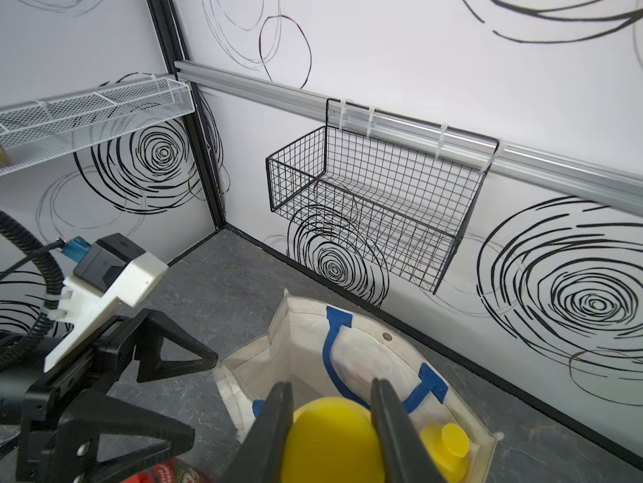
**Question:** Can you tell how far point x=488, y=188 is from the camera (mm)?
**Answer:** 405 mm

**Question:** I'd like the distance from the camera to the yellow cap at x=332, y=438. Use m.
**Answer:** 0.082 m

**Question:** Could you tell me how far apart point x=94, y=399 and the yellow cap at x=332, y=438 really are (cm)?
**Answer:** 18.0 cm

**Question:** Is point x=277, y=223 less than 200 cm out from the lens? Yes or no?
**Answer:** yes

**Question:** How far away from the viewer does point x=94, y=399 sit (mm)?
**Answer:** 177 mm

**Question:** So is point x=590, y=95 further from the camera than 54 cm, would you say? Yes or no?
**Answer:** no

